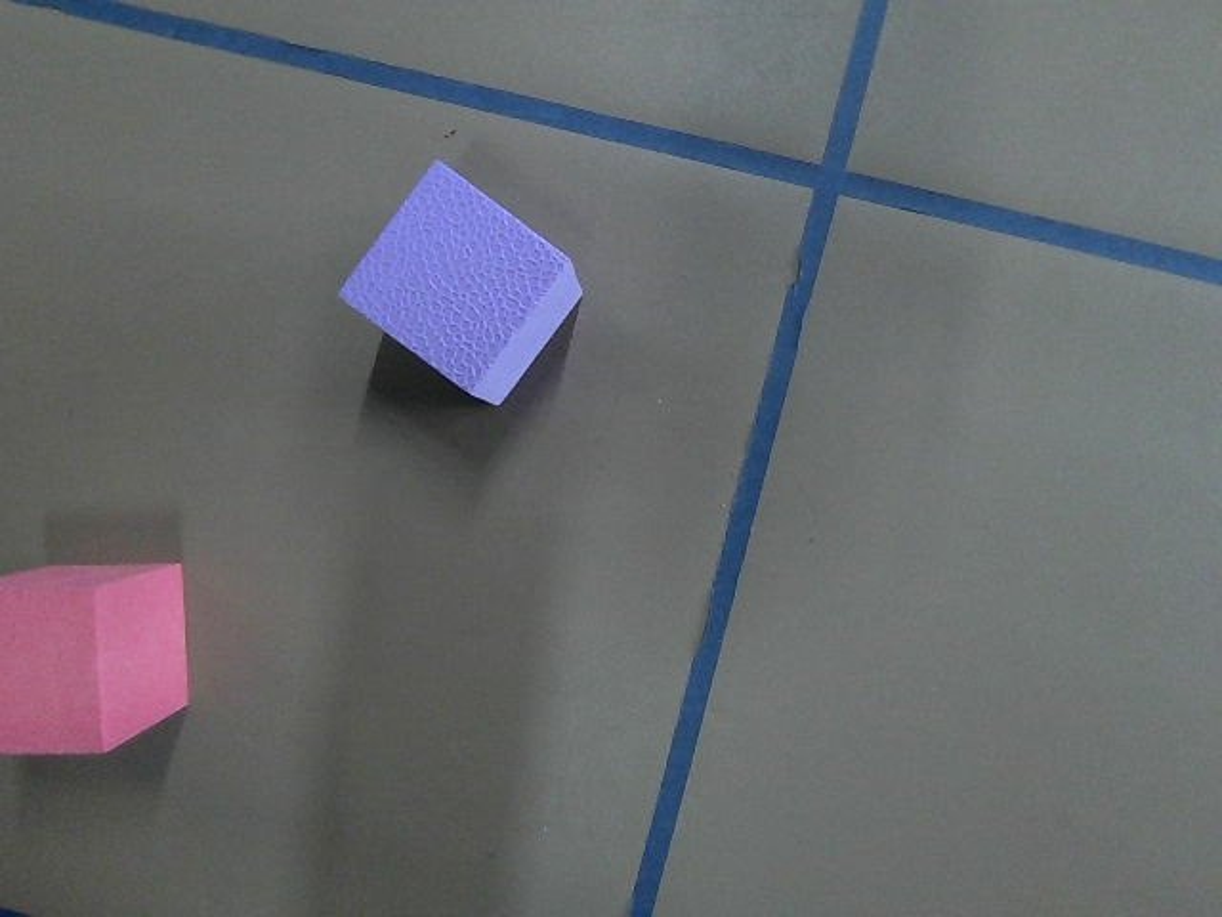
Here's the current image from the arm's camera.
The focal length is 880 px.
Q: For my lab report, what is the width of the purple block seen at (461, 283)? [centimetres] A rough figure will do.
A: 7 centimetres
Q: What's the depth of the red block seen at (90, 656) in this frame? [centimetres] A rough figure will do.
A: 31 centimetres
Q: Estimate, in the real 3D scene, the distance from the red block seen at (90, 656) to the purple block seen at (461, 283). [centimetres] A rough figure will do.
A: 19 centimetres
